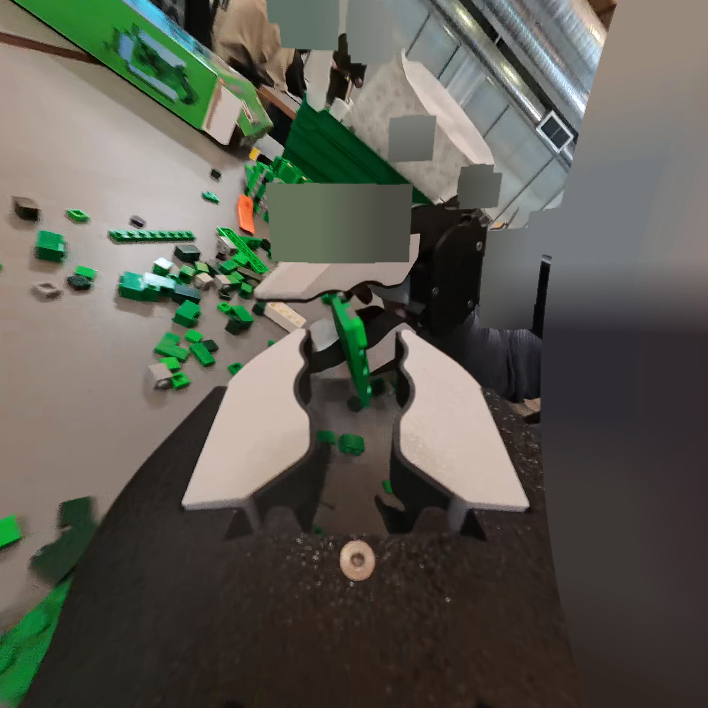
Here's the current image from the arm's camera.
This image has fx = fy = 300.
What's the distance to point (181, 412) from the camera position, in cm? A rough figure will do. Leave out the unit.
15
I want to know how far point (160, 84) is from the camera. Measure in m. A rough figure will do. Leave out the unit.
0.41
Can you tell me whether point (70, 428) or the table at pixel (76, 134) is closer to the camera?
point (70, 428)
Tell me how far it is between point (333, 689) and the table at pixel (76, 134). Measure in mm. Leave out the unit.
396
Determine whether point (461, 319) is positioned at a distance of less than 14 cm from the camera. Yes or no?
No.
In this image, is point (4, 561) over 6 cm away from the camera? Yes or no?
Yes.
